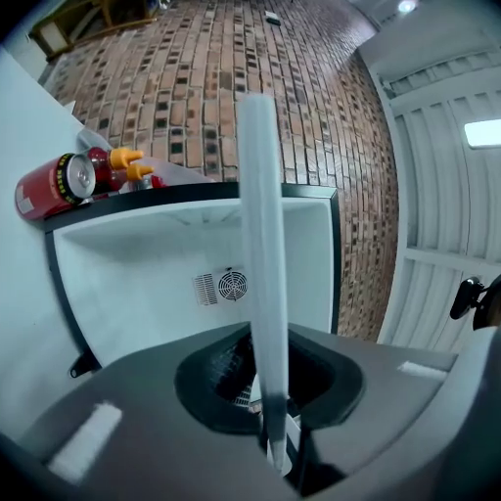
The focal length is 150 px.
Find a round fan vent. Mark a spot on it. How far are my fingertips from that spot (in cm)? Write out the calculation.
Where the fingertips would meet: pixel (276, 316), depth ≈ 11.0 cm
Round fan vent: pixel (230, 287), depth ≈ 39.0 cm
Forward = object depth − fingertip depth = 39.0 − 11.0 = 28.0 cm
Right of the fingertips ≈ -10.6 cm
Down from the fingertips ≈ 5.1 cm
Straight-line distance = √(forward² + right² + down²) = √(28.0² + (-10.6)² + 5.1²) = 30.4 cm
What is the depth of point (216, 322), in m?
0.392
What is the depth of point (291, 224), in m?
0.308
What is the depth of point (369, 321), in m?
1.074
